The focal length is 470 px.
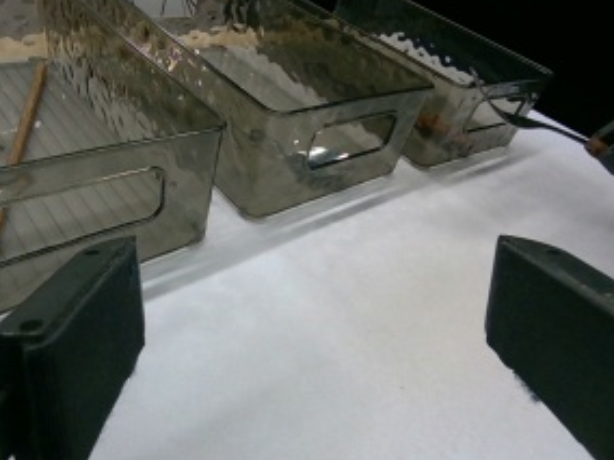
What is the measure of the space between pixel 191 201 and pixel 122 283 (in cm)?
15.9

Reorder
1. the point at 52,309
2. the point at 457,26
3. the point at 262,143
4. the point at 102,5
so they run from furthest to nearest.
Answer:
the point at 457,26, the point at 102,5, the point at 262,143, the point at 52,309

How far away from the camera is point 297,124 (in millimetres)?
260

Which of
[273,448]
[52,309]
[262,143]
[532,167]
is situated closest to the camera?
[52,309]

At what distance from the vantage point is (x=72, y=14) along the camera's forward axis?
31.9 centimetres

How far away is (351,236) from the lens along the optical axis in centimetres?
30.9

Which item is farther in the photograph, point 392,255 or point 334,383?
point 392,255

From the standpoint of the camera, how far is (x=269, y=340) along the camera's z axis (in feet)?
0.753

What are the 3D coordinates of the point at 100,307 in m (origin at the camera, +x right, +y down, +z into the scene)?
(-0.034, 0.013, 0.076)

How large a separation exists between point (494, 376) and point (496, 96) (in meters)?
0.245

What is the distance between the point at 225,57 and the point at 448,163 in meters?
0.251

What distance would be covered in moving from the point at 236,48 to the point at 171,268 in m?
0.330

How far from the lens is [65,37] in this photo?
1.117 feet

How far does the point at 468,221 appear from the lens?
0.359 metres

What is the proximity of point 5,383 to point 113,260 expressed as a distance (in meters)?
0.029

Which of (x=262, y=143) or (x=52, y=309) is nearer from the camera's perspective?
(x=52, y=309)

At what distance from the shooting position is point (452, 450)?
0.690 feet

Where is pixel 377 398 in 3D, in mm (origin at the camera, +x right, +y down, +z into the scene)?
(32, 78, 220)

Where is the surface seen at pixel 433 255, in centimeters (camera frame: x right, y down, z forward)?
(8.3, 1.7, 31.5)

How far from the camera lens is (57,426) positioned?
63 millimetres

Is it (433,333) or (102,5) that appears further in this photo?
(102,5)

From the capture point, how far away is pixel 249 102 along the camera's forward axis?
0.829 feet

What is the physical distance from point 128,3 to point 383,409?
0.310 m
